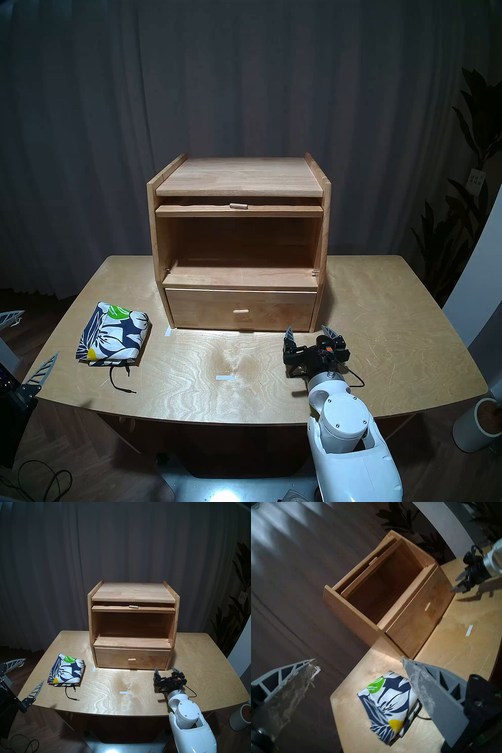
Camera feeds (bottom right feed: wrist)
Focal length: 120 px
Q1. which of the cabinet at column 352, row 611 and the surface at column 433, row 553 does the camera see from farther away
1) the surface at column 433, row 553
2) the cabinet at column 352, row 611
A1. 1) the surface at column 433, row 553

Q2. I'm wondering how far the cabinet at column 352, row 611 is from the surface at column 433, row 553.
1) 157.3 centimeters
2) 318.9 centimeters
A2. 1) 157.3 centimeters

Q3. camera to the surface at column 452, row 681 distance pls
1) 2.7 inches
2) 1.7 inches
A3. 1) 2.7 inches

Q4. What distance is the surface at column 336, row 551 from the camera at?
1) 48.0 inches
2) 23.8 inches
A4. 1) 48.0 inches

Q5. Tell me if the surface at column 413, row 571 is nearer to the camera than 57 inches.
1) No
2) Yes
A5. 2) Yes

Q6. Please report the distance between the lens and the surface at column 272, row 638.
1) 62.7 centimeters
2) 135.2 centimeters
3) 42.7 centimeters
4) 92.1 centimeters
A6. 4) 92.1 centimeters

